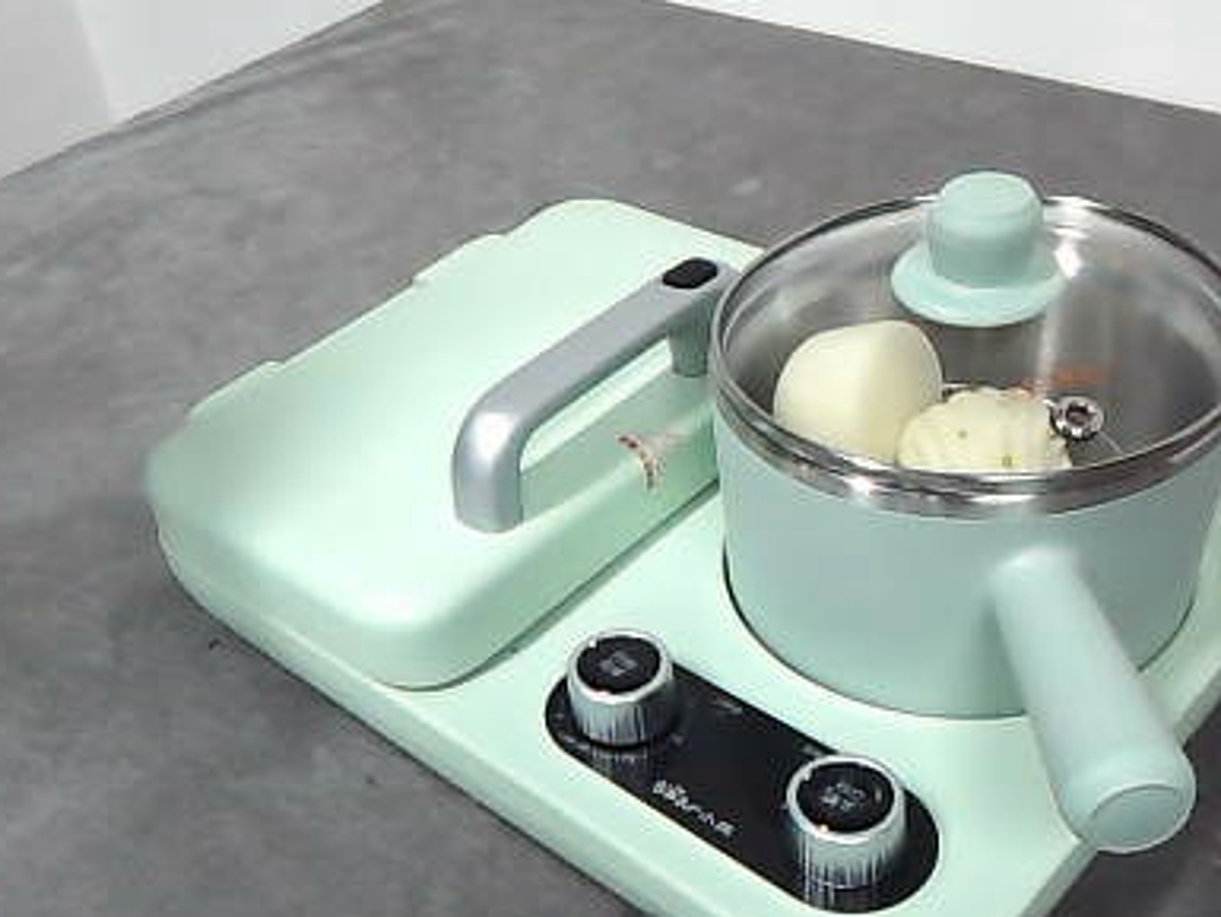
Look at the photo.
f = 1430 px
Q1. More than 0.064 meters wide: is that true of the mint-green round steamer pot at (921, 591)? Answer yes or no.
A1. Yes

